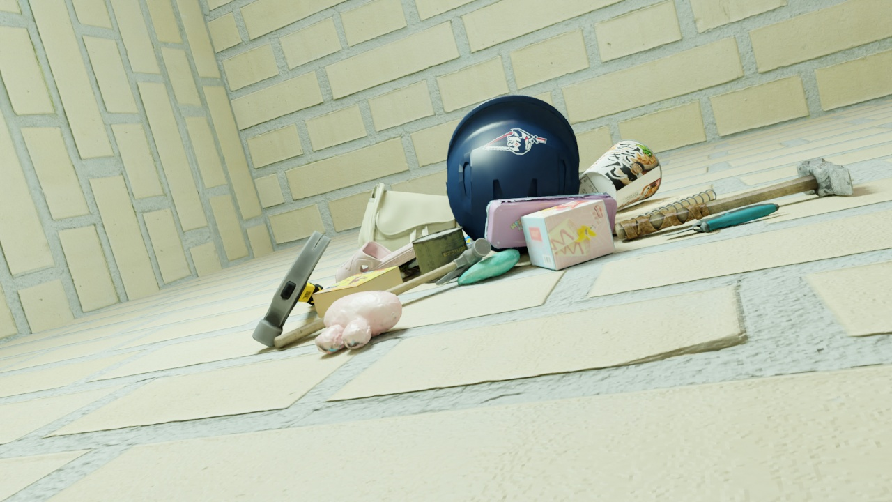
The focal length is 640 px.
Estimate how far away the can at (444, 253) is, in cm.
108.5
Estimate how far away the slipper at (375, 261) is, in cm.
118.7
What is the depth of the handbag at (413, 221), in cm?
142.6
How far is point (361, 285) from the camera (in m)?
1.014
